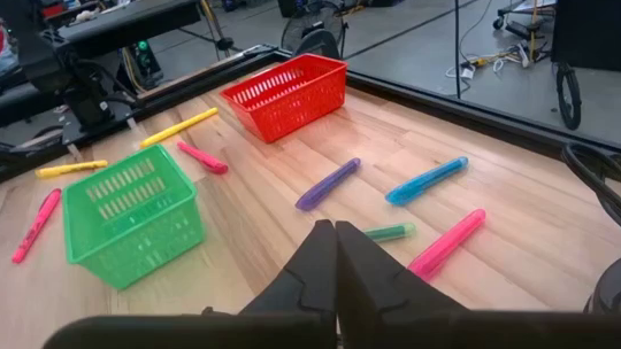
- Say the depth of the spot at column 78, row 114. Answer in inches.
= 25.3
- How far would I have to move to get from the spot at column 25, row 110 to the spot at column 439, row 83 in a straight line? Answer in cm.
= 230.0
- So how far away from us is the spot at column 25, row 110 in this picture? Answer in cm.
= 88.6
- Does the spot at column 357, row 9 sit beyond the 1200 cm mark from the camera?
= No.
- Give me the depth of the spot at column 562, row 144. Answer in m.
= 0.325
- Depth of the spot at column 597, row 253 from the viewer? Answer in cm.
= 24.8
